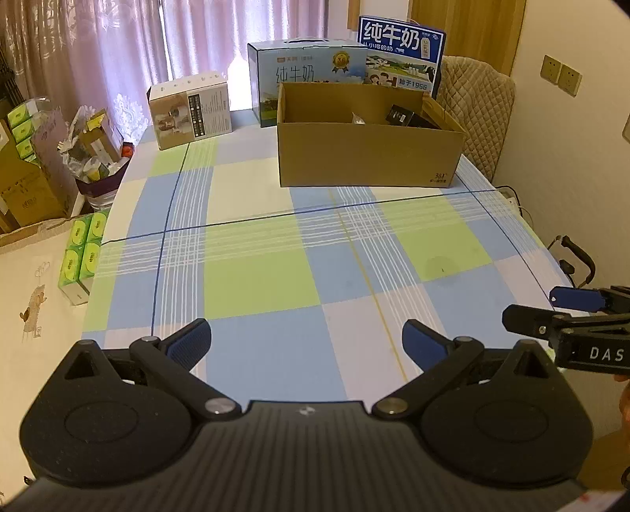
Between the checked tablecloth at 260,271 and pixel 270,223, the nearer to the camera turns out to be the checked tablecloth at 260,271.
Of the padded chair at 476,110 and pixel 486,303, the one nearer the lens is pixel 486,303.
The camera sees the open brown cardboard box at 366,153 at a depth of 18.3 inches.
